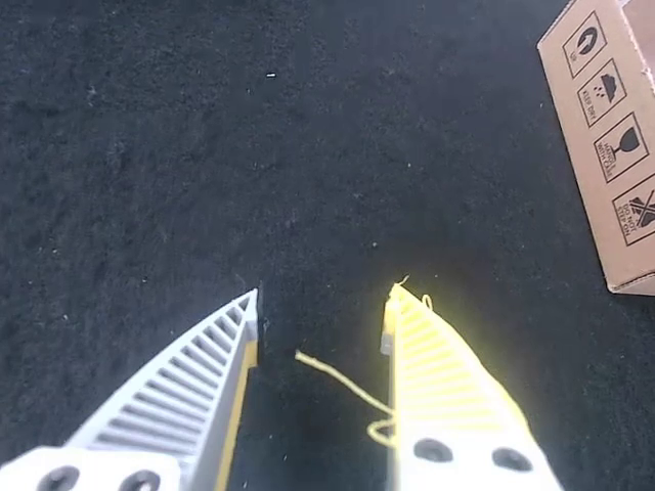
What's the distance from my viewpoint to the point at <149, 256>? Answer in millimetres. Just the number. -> 180
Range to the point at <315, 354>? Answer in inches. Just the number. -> 7.0
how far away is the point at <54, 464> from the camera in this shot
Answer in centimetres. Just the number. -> 7.1
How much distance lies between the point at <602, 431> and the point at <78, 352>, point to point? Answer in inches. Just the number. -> 7.9
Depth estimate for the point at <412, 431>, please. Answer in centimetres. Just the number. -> 8.3
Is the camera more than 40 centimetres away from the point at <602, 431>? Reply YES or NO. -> NO
